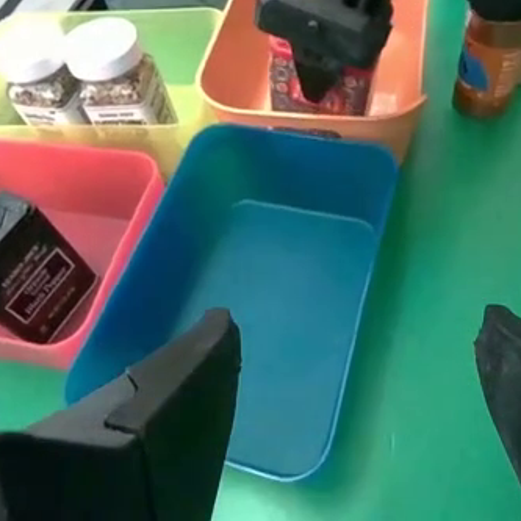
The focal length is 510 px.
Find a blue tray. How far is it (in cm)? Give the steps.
Location: (258, 319)
Edges: (129, 263), (358, 320)
Apparent size = sqrt((358 - 129)**2 + (320 - 263)**2) = 236 px
Actual size ~ 13.9 cm
Depth = focal length * actual size / apparent size = 510 * 13.9 / 236 = 30.0 cm
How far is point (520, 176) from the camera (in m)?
0.36
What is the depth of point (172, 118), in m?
0.37
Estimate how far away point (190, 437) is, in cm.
7.5
